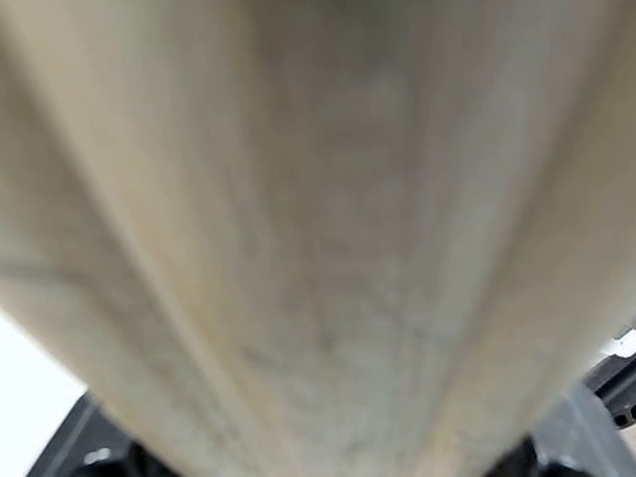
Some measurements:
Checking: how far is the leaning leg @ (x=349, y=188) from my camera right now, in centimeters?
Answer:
3.9 centimeters.
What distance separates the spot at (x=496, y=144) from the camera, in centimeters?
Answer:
3.8 centimeters.
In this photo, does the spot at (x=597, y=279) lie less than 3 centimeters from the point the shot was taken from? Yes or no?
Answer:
No.
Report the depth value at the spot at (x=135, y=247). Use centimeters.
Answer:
4.5 centimeters.
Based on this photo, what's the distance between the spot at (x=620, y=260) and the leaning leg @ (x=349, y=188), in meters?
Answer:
0.033 meters.
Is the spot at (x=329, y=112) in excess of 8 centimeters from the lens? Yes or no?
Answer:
No.
